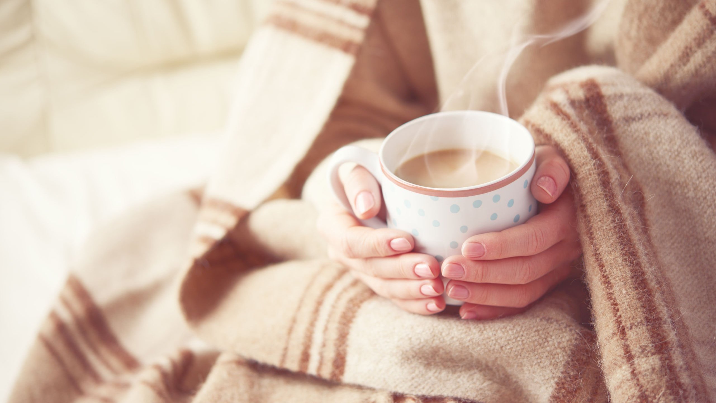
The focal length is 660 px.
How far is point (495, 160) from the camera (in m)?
0.42
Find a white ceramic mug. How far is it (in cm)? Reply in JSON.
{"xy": [455, 204], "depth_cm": 35.9}
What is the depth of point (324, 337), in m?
0.45
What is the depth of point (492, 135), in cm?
42.1
